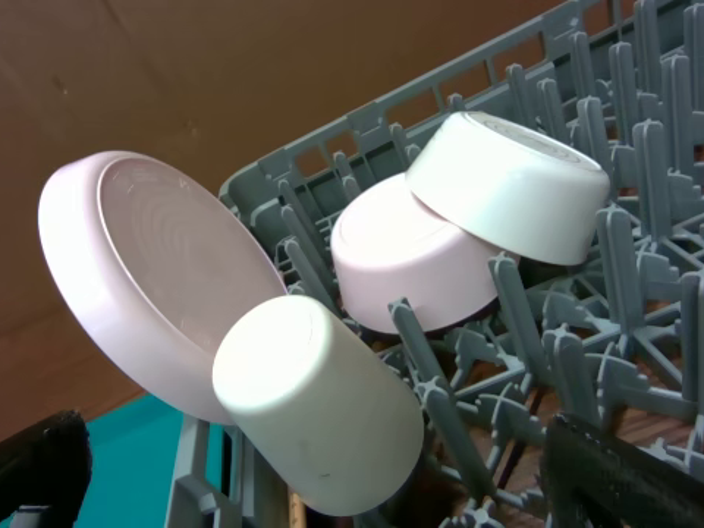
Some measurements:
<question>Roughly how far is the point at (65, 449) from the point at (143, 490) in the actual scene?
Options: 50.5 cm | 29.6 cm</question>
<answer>29.6 cm</answer>
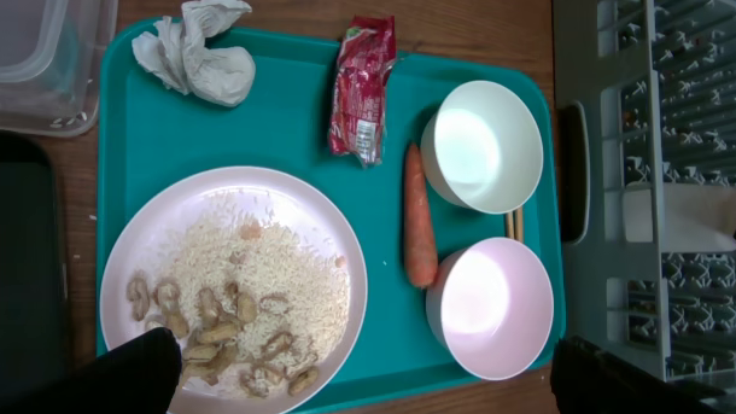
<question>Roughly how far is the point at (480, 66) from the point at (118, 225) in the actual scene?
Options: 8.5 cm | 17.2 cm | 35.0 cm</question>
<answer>35.0 cm</answer>
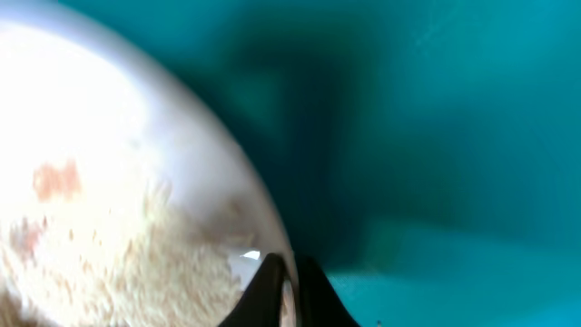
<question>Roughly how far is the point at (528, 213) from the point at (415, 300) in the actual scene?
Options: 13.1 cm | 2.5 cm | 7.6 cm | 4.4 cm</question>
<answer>4.4 cm</answer>
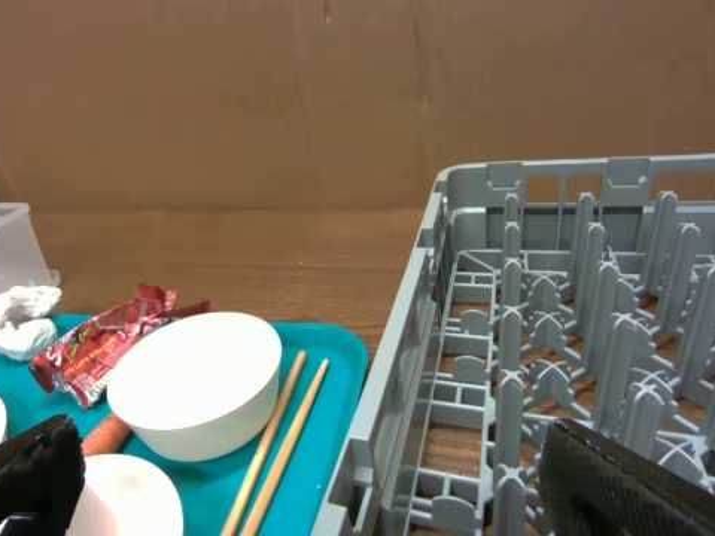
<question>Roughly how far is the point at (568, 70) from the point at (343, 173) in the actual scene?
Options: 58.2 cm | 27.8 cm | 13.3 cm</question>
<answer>27.8 cm</answer>
